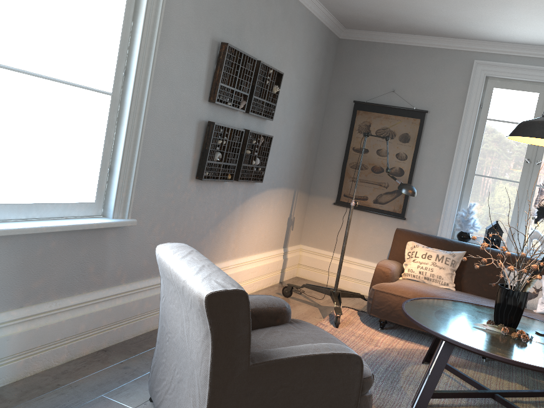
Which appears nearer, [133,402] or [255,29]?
[133,402]

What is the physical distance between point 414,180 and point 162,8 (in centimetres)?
342

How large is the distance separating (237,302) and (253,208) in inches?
112

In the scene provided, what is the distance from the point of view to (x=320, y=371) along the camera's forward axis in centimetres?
225

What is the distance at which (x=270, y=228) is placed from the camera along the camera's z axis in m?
5.33

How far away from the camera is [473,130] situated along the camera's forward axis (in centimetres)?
545

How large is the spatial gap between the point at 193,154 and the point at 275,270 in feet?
6.87

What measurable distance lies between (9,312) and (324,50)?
4088mm

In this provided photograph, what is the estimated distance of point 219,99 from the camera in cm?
385

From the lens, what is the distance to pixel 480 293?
15.8 feet

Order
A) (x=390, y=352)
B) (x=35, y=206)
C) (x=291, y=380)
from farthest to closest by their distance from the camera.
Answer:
1. (x=390, y=352)
2. (x=35, y=206)
3. (x=291, y=380)

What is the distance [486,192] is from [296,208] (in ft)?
6.29

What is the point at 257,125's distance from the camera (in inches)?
181

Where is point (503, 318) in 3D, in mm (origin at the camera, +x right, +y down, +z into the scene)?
(1420, 701, 3377)

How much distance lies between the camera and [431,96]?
5.61m

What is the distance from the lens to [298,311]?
15.7ft

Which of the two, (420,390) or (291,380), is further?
(420,390)

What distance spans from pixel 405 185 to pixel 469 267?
3.90 ft

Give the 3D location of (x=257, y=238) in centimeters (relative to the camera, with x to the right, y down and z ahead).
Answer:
(-13, 32, 509)

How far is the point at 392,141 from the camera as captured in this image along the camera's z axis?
5.74 meters

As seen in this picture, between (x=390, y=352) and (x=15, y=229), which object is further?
(x=390, y=352)

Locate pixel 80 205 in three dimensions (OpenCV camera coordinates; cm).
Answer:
(-102, 1, 296)

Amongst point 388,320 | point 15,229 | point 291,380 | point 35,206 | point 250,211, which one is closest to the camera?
point 291,380
